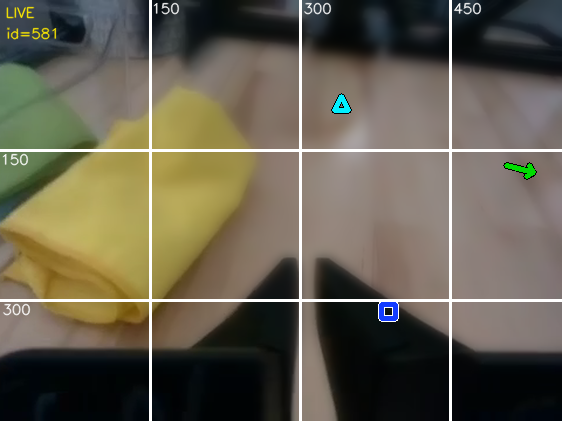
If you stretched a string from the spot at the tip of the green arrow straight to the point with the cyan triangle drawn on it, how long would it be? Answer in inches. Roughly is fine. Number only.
8
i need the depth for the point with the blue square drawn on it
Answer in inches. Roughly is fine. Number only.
3
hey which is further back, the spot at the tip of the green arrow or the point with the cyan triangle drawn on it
point with the cyan triangle drawn on it
